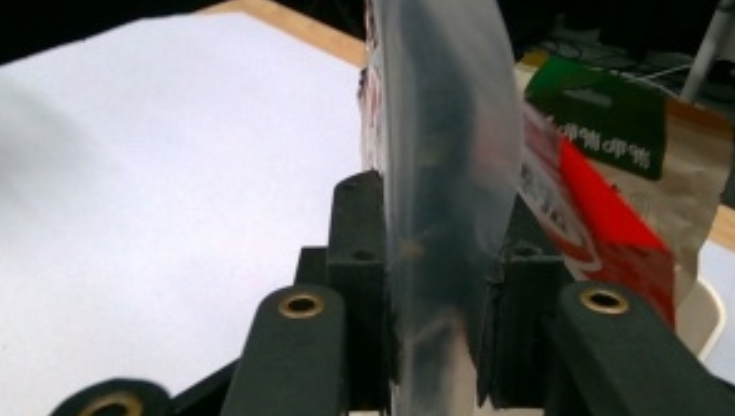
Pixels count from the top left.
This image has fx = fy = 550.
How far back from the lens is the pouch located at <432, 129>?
Depth: 2.7 inches.
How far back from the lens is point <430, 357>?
Depth: 3.2 inches.
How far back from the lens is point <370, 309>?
Depth: 3.2 inches.
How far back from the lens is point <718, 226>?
Depth: 17.4 inches.
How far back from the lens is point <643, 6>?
Depth: 75.3 inches.
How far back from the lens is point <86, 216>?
Depth: 16.7 inches.
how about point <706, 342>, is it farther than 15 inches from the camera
no
